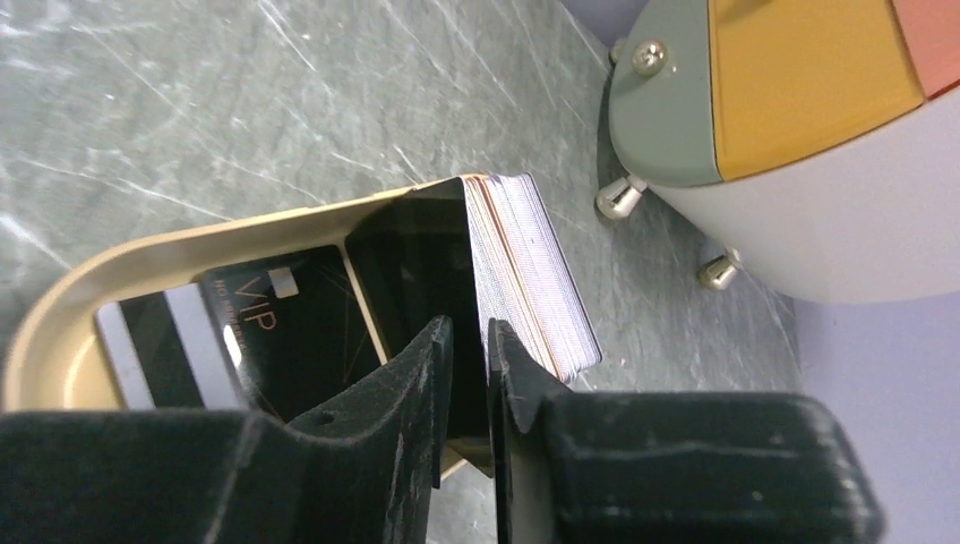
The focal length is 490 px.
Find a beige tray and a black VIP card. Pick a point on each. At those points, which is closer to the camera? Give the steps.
Beige tray: at (58, 376), depth ≈ 13.8 cm
Black VIP card: at (281, 299), depth ≈ 18.0 cm
Comparison: 13.8 < 18.0
Closer: beige tray
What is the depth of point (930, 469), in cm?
38.1
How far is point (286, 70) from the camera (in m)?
0.218
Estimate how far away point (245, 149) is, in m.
0.196
